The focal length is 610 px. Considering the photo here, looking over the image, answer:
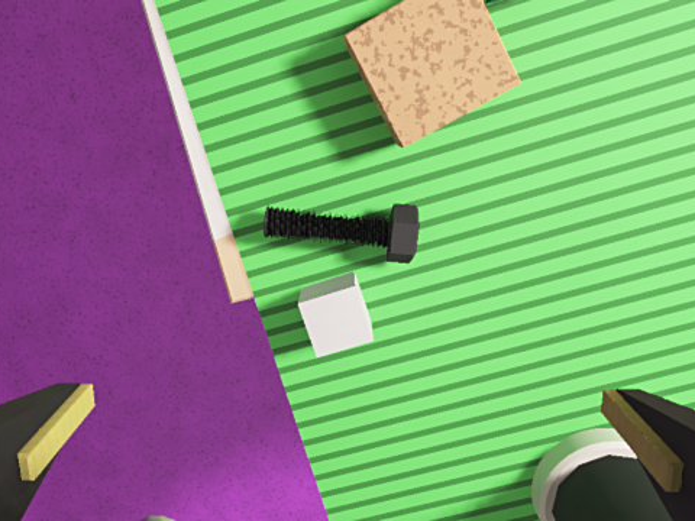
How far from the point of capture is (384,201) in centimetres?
37.9

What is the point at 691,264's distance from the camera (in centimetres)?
39.0

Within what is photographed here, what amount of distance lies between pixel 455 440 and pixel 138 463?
3.108ft

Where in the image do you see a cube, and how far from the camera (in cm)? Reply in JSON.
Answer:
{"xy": [335, 314], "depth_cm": 35.9}

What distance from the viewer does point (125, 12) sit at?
39.02 inches

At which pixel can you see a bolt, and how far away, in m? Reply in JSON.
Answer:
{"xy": [364, 229], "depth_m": 0.360}

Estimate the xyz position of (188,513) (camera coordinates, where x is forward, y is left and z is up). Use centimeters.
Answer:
(120.9, 31.7, -50.4)

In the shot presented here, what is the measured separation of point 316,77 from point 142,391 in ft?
3.083

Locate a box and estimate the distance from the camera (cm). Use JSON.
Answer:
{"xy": [430, 64], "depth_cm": 32.6}

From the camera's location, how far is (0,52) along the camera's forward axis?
1004 mm

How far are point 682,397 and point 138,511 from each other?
1102 mm

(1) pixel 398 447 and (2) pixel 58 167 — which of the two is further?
(2) pixel 58 167

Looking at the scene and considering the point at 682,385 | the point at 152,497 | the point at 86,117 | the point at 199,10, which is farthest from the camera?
the point at 152,497

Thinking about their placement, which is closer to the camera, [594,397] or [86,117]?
[594,397]

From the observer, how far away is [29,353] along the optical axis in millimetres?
1129

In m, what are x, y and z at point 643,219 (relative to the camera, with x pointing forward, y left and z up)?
(0.383, -0.180, 0.025)

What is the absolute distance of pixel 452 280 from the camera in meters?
0.391

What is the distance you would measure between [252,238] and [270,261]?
1.8 cm

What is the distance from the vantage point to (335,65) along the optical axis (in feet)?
1.183

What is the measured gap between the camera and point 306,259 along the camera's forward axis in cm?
38.8
